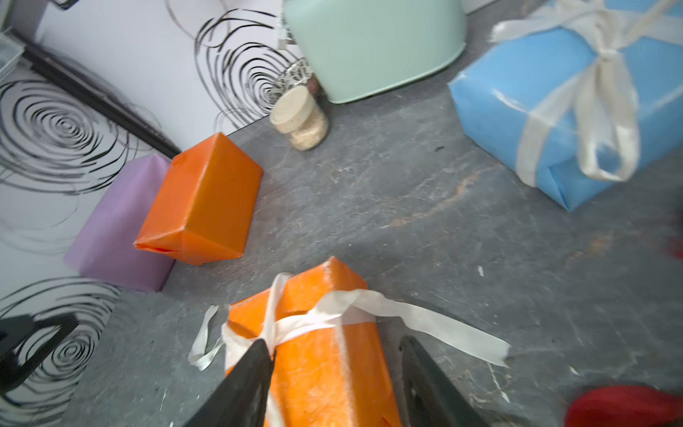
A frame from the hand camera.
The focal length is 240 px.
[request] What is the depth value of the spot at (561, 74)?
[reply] Roughly 178 mm.
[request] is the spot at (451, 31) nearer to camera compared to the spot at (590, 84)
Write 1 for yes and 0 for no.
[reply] 0
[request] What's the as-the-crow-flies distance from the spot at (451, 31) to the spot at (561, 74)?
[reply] Roughly 174 mm.
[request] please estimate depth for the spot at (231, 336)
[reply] Roughly 223 mm.
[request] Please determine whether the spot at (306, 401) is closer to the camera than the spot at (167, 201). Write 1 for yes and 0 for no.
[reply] 1
